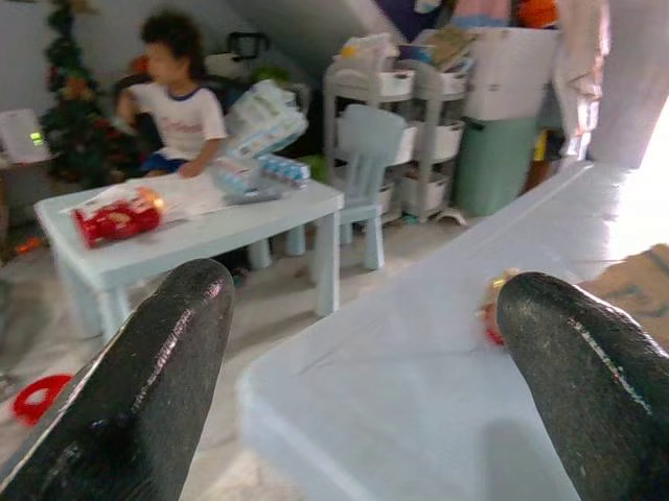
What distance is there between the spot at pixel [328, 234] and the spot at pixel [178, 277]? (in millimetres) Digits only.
1247
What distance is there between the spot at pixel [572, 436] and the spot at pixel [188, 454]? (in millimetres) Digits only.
68
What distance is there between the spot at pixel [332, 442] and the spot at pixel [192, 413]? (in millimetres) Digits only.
158
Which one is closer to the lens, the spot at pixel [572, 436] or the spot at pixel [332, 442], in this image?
spot at pixel [572, 436]
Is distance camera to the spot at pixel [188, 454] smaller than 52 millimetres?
no
